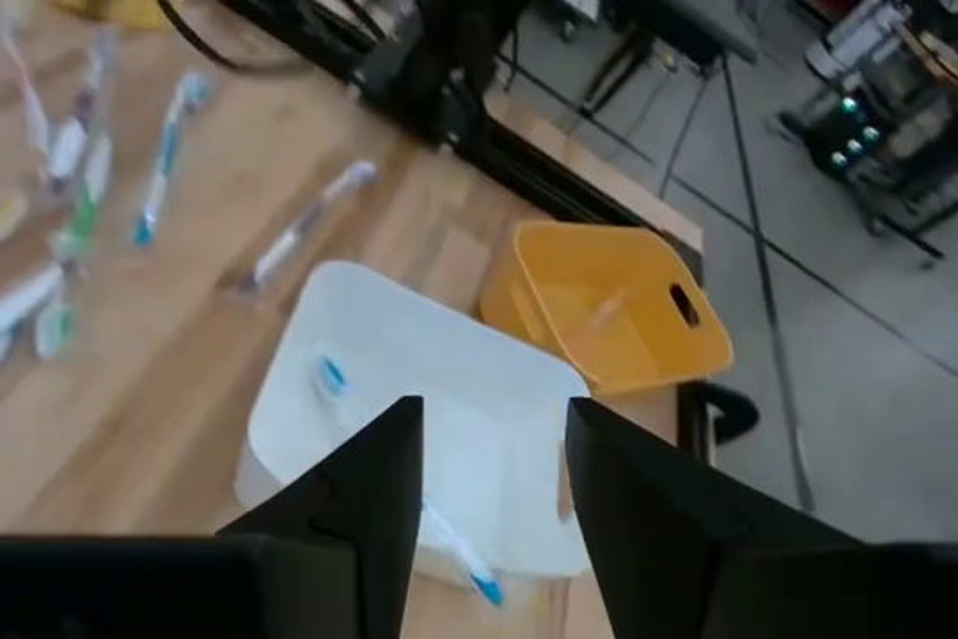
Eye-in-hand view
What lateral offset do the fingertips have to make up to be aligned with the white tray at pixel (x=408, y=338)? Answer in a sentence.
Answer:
Measured sideways from the fingers, the position of the white tray at pixel (x=408, y=338) is 3.3 cm left.
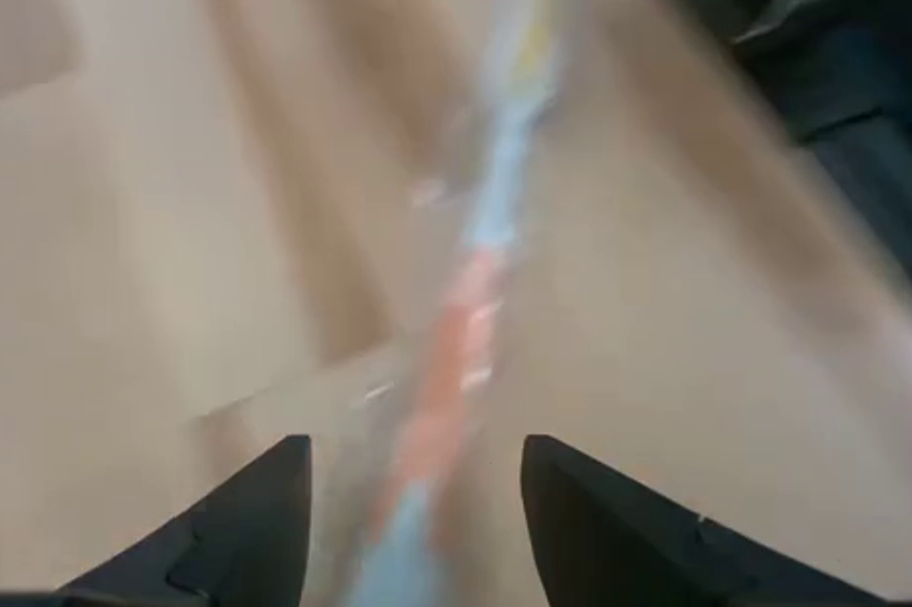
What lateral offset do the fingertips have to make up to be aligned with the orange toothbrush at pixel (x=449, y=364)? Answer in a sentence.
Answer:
Measured sideways from the fingers, the position of the orange toothbrush at pixel (x=449, y=364) is 0.6 cm right.
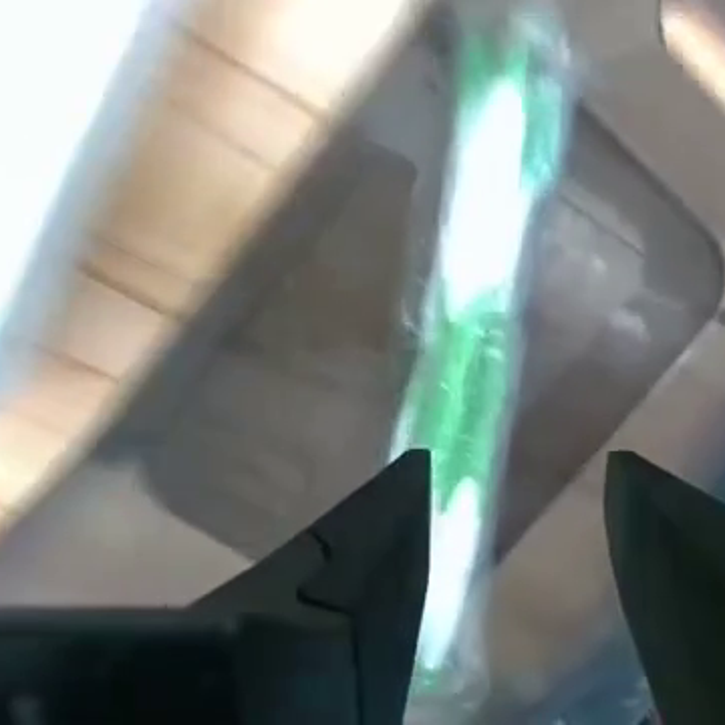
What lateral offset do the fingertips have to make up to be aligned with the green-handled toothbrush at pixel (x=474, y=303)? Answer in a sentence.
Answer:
Measured sideways from the fingers, the position of the green-handled toothbrush at pixel (x=474, y=303) is 0.6 cm left.
